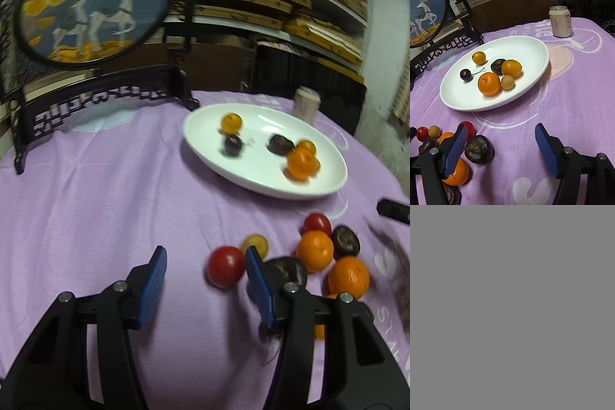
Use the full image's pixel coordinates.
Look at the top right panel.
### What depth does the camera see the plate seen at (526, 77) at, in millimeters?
Somewhere near 234 mm.

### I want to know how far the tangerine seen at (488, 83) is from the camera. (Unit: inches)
It's 8.1 in away.

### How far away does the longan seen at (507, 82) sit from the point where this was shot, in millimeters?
I'd say 213 mm.

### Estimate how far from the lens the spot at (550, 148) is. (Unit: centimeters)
Approximately 8.3 cm.

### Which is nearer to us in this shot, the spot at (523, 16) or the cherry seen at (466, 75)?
That would be the cherry seen at (466, 75).

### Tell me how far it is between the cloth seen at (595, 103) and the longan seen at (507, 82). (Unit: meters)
Around 0.150 m.

